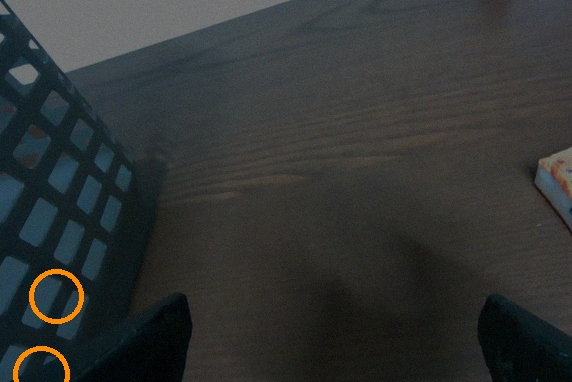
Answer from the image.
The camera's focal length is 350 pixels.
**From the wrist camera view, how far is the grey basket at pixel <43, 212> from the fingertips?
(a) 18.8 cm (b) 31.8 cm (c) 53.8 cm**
(a) 18.8 cm

